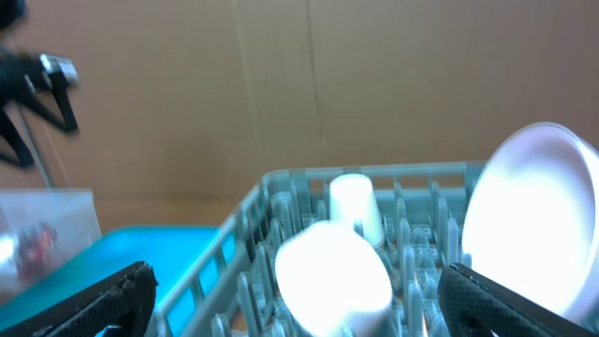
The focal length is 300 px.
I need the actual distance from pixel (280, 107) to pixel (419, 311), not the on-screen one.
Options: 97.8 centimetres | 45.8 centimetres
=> 45.8 centimetres
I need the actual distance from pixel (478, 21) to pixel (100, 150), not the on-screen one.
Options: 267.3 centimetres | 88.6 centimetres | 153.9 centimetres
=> 88.6 centimetres
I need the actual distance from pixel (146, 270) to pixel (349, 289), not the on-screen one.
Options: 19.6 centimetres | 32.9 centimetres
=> 19.6 centimetres
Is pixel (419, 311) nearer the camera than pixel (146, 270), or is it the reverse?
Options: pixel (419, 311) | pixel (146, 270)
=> pixel (146, 270)
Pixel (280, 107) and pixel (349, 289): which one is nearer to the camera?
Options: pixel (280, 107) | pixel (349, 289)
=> pixel (349, 289)
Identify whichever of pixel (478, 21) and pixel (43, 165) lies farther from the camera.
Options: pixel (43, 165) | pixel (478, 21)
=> pixel (43, 165)
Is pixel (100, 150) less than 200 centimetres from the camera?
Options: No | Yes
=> Yes
